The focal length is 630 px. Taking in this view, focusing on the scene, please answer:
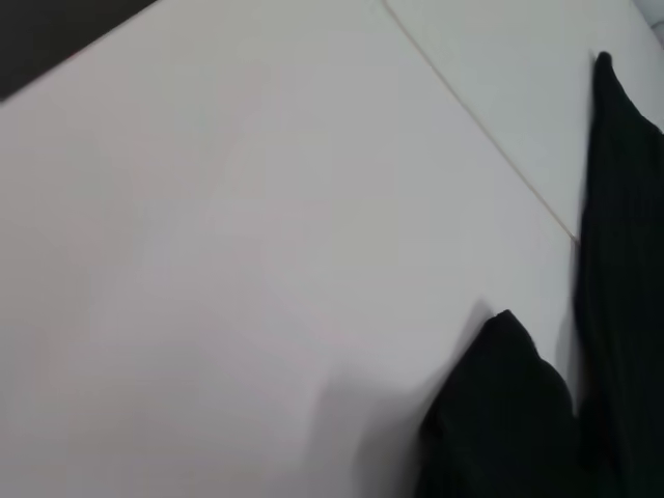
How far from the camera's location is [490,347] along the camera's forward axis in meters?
0.287

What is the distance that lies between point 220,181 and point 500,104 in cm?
25.2

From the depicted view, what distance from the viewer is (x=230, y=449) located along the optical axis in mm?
178

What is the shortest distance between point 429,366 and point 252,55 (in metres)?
0.143

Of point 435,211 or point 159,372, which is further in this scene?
point 435,211

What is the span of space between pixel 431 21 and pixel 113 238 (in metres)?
0.274

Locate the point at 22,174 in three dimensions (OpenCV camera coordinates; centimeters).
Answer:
(-8.0, -2.1, 16.8)

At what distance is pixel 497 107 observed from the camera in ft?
1.318

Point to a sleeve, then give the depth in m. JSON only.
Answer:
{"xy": [508, 415], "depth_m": 0.277}

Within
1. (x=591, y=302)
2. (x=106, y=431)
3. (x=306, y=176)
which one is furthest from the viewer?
(x=591, y=302)

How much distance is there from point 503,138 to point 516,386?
0.166 meters

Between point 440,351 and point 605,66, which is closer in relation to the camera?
point 440,351

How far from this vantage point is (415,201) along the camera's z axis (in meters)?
0.294

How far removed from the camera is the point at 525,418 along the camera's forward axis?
0.937 ft

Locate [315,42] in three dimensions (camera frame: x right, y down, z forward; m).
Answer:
(-0.004, -0.097, 0.291)

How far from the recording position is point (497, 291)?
31.3cm

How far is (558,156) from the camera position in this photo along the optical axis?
440 millimetres

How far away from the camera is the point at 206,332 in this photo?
188mm
